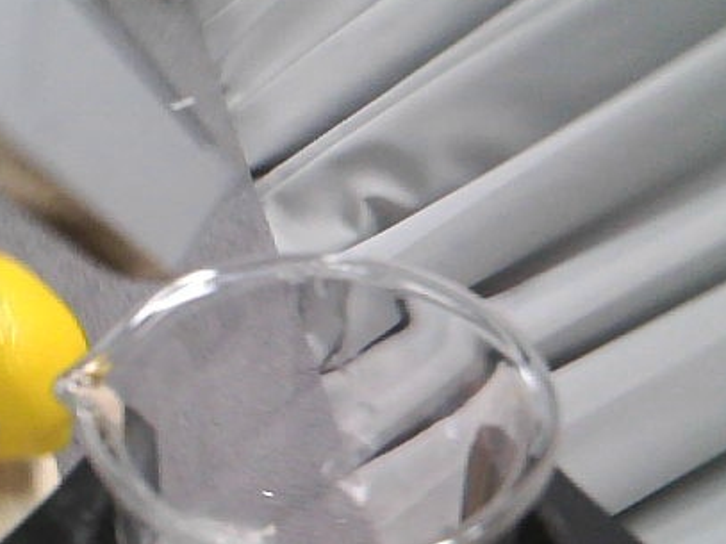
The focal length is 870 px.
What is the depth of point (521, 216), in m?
0.665
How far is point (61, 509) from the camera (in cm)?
9.1
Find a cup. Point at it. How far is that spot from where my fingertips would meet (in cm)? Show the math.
Where the fingertips would meet: pixel (326, 491), depth ≈ 11.7 cm
Cup: pixel (316, 434), depth ≈ 12.3 cm
Forward = object depth - fingertip depth = 12.3 - 11.7 = 0.6 cm
Right of the fingertips ≈ -0.1 cm
Down from the fingertips ≈ -0.6 cm
Total distance = √(forward² + right² + down²) = √(0.6² + (-0.1)² + (-0.6)²) = 0.9 cm
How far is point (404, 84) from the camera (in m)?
0.761
